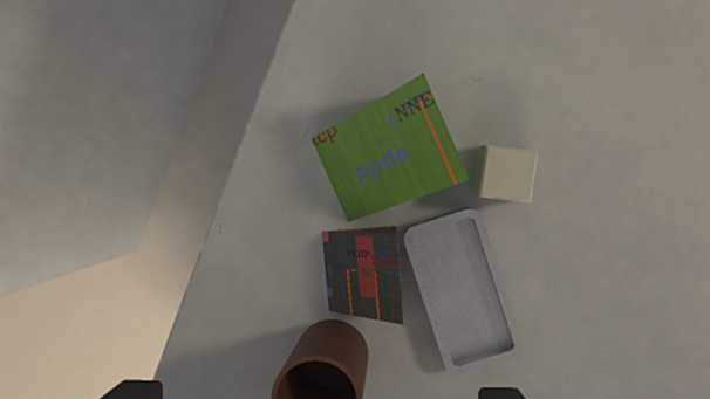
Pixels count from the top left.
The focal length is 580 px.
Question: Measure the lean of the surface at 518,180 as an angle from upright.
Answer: 90°

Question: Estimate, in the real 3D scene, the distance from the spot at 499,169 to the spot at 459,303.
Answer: 0.091 m

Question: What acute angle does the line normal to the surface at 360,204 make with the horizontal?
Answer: 45°

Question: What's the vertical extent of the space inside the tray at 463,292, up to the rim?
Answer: 0.008 m

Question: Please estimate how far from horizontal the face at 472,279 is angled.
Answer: 0°

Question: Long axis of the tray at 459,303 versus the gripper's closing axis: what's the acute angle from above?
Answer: 70°

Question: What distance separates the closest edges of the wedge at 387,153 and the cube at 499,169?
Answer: 0.012 m

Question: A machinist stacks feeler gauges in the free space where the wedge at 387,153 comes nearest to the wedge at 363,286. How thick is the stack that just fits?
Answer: 0.004 m

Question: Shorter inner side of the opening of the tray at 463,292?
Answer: 0.040 m

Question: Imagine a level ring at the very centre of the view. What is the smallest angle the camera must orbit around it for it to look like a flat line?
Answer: 84°

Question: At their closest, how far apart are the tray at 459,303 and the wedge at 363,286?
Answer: 0.004 m

